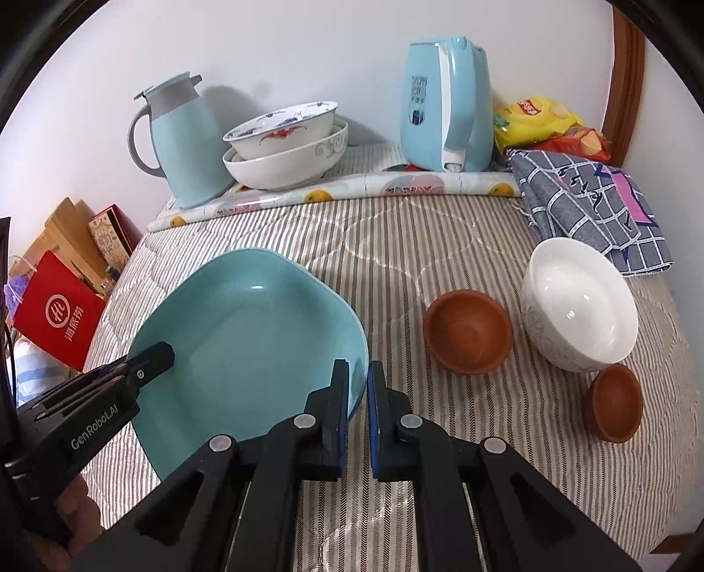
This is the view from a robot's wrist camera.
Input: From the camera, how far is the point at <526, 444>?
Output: 15.7 centimeters.
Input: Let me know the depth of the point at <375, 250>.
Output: 28.5 centimeters.
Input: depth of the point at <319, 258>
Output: 28.7 centimeters.
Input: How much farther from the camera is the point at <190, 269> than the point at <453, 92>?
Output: 9.6 centimeters.
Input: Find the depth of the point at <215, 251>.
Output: 32.1 centimeters.
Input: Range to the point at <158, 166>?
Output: 33.2 centimeters.
